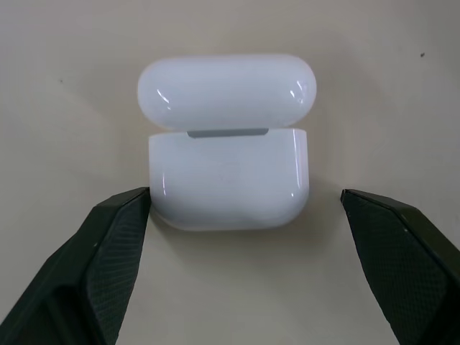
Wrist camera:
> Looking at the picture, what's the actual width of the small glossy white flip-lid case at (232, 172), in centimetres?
5.2
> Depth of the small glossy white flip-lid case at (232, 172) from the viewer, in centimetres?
8.9
